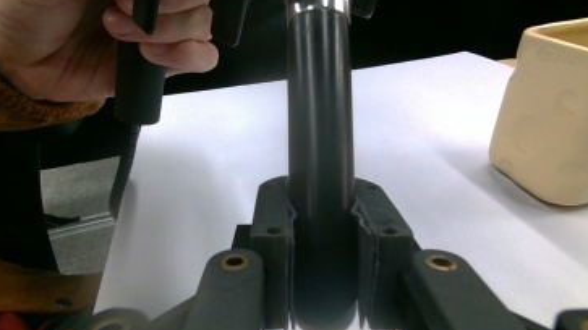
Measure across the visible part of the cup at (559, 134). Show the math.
Real size ≈ 12.8 cm
Opposite edges: (559, 23), (559, 204)
Size in pixels = 204 - 23 = 181 px
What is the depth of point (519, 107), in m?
0.253
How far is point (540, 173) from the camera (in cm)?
24.7
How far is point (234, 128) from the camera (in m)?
0.400
